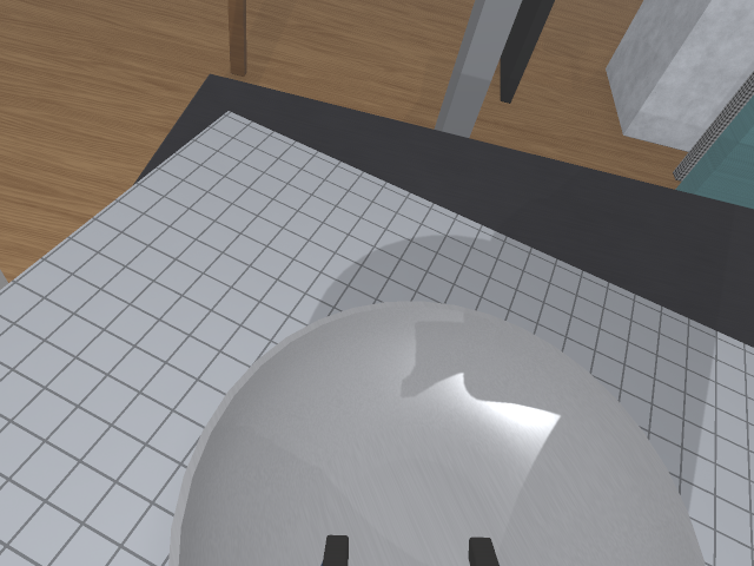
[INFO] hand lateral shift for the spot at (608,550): right by 87 millimeters
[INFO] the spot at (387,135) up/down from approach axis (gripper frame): up by 153 millimeters
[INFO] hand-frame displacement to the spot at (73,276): left by 172 millimeters; up by 66 millimeters; forward by 124 millimeters
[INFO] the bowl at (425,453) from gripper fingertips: 85 millimeters
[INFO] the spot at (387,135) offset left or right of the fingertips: left by 4 millimeters
